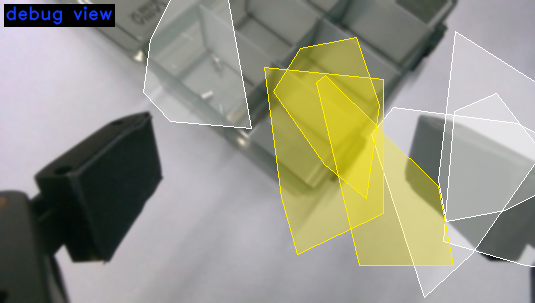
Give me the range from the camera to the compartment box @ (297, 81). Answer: The compartment box @ (297, 81) sits about 0.17 m away.
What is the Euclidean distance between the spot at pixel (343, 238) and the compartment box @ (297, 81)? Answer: 0.11 m or so.
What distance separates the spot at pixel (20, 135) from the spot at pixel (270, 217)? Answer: roughly 0.17 m
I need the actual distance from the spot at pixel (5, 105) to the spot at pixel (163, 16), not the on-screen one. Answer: Around 0.12 m, point to point.
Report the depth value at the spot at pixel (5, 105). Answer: 0.18 m.
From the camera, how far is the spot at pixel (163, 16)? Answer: Around 0.19 m.
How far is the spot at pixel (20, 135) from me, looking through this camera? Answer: 0.18 m from the camera.
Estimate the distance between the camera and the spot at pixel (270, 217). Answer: 0.18 m from the camera.
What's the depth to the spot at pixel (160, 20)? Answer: It's 0.19 m away.
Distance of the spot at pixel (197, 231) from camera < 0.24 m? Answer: yes
